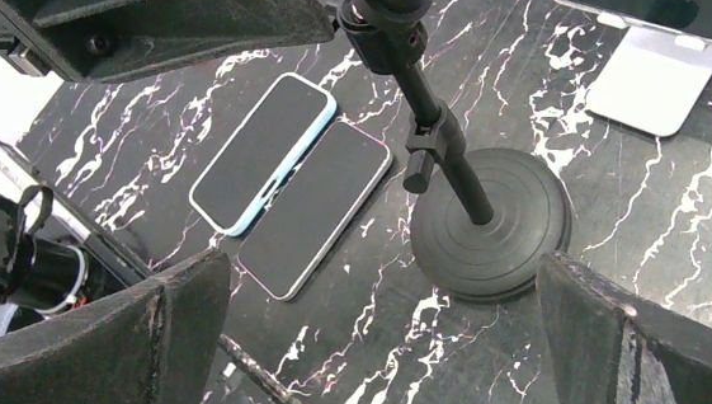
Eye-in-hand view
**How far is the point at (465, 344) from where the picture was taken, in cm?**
About 35.7 centimetres.

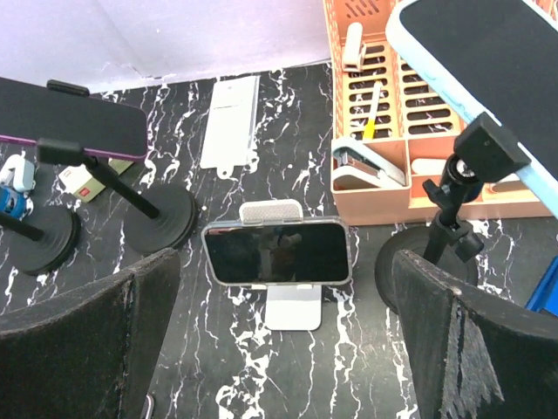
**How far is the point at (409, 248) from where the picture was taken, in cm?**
About 42.2 centimetres.

